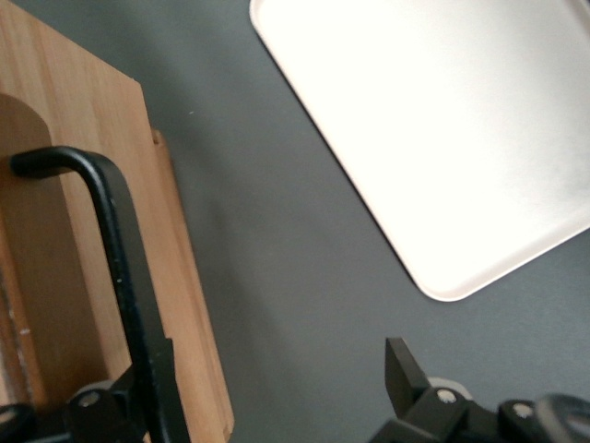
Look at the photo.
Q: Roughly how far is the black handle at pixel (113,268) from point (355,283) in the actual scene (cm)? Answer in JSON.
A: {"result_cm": 29.4}
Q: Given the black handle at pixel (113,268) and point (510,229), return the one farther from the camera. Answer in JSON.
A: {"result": "point (510,229)"}
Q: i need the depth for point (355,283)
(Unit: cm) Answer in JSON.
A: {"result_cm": 37.7}
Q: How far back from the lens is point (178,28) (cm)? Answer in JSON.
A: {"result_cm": 37.8}
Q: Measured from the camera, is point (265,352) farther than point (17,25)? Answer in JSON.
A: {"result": true}
